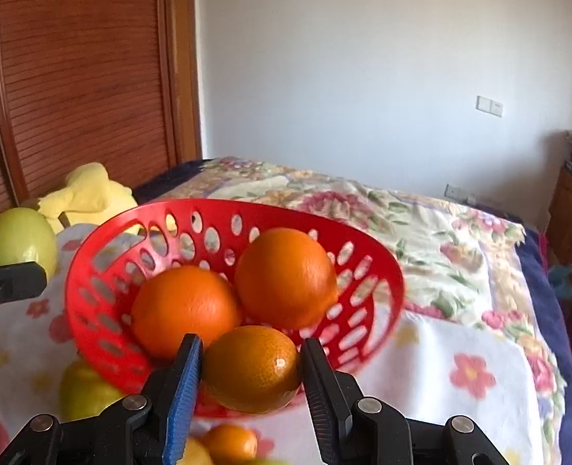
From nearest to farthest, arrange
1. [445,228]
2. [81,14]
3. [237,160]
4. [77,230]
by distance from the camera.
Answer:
[77,230]
[81,14]
[445,228]
[237,160]

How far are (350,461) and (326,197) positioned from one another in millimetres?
1144

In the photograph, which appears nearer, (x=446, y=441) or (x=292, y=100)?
(x=446, y=441)

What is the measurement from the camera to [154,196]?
104.7 cm

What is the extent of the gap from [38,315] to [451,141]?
204.2 centimetres

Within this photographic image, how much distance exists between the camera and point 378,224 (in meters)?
1.054

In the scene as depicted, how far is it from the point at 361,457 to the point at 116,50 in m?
1.186

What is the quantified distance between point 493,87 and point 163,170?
1850 millimetres

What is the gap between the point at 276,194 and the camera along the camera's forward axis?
119.7 cm

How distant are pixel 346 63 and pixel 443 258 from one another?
54.17 inches

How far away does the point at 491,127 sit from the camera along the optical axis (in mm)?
1553

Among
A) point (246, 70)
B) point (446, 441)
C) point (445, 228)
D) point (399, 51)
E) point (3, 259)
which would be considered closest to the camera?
point (446, 441)

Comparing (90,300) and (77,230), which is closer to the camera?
(90,300)

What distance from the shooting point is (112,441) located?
5.4 centimetres

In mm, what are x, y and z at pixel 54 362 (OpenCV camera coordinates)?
(-220, 122, 227)

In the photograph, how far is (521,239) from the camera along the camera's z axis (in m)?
0.992

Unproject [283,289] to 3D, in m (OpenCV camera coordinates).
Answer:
(-0.002, 0.041, 0.230)

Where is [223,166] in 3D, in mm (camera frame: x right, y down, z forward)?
(-269, -289, 1350)

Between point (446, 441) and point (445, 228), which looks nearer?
point (446, 441)

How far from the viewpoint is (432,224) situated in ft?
3.507

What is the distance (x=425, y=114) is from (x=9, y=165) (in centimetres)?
198.7

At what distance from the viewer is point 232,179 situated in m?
1.226

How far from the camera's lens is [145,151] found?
3.676ft
